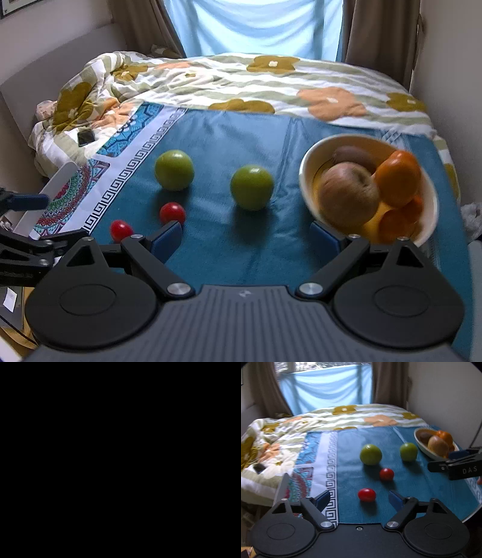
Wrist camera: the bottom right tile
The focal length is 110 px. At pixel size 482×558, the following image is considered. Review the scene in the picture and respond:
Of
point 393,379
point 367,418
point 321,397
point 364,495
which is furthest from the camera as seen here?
point 321,397

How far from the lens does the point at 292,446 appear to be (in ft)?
2.37

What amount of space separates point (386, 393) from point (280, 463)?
1.52 m

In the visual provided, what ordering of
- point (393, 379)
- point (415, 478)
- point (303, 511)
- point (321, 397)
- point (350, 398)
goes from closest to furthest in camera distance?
point (303, 511) → point (415, 478) → point (393, 379) → point (321, 397) → point (350, 398)

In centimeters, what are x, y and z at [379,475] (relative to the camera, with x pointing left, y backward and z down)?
(-4.8, -27.3, 2.2)

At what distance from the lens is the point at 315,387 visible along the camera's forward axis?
1.20 m

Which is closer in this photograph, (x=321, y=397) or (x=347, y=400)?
(x=321, y=397)

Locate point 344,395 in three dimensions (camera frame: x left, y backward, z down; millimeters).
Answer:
(226, -1385, -1028)

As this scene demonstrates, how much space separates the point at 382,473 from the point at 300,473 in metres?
0.22

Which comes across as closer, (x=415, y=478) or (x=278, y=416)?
(x=415, y=478)

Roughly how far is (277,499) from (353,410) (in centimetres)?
114.4

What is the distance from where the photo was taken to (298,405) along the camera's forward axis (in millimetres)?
1305

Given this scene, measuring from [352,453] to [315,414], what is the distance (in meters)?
1.05

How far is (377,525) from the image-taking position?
64 millimetres

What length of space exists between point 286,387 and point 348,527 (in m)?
1.85

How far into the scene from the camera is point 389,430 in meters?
0.44

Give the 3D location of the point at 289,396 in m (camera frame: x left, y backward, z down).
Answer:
(1.021, -1.160, -1.030)

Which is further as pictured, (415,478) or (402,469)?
(402,469)

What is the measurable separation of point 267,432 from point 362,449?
1.07 meters

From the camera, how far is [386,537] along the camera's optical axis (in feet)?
0.17

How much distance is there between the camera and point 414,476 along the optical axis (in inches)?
10.50

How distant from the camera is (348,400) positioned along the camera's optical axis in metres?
1.45

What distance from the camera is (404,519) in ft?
0.22
